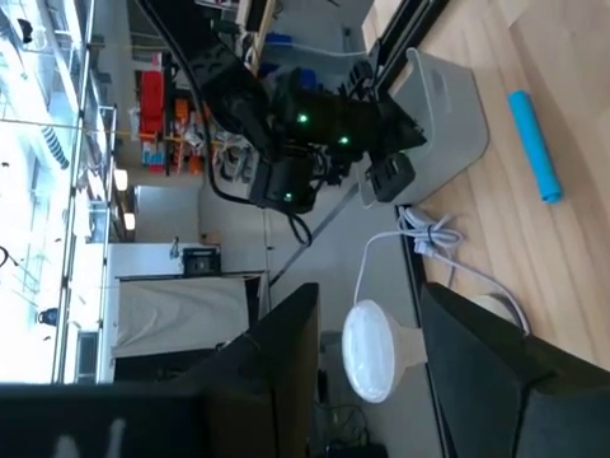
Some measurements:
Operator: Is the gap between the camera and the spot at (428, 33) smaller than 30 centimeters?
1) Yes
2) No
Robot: 2) No
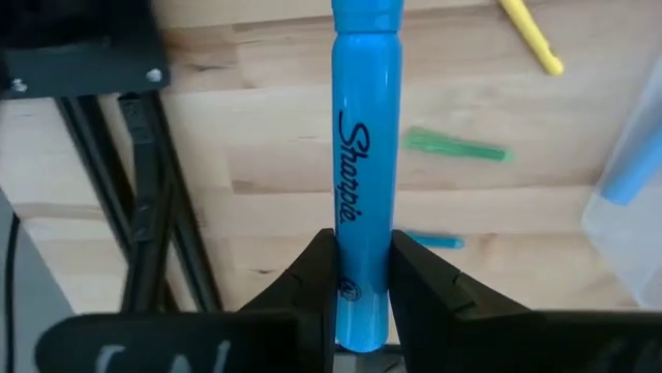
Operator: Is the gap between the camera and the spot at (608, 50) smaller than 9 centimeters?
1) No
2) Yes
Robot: 1) No
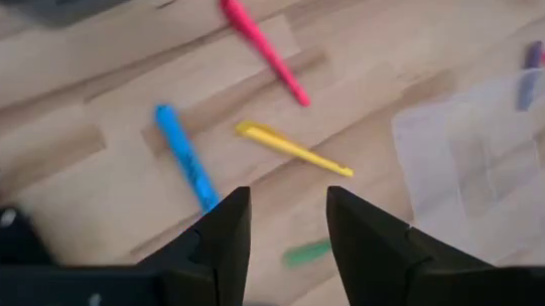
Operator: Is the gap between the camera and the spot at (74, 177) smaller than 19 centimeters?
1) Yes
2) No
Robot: 2) No
